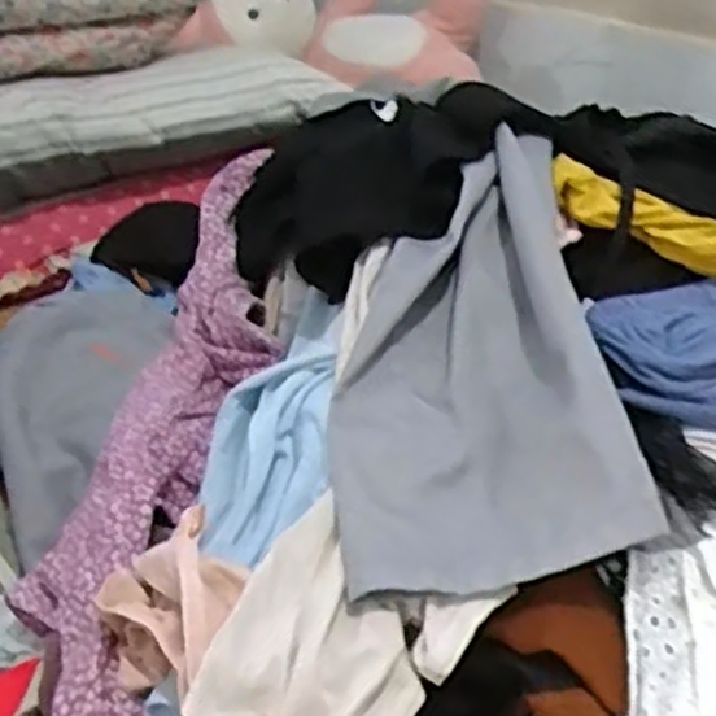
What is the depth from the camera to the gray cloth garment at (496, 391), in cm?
59.1
